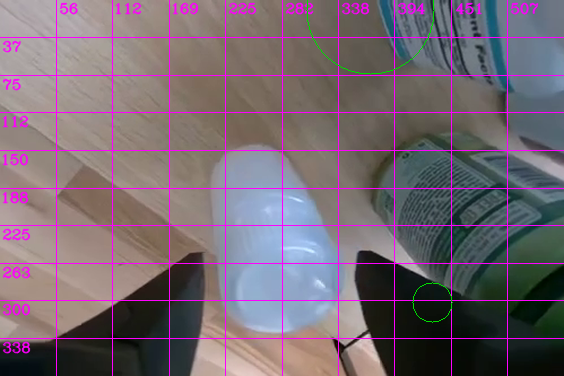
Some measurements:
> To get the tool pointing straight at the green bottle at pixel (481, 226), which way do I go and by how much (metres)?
To center the green bottle at pixel (481, 226) on the tool axis, the gripper moves 0.052 m to the right and 0.015 m up.
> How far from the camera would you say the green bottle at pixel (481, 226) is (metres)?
The z-distance from the camera to the green bottle at pixel (481, 226) is 0.099 m.
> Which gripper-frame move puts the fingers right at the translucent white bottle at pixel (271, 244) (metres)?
To land the fingertips on the translucent white bottle at pixel (271, 244), translate the gripper 0.006 m to the left, 0.013 m up and 0.013 m back.
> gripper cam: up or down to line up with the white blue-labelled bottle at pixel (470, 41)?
In my own camera frame, to point at the white blue-labelled bottle at pixel (470, 41) I have to go up.
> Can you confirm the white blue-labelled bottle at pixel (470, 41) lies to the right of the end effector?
Yes
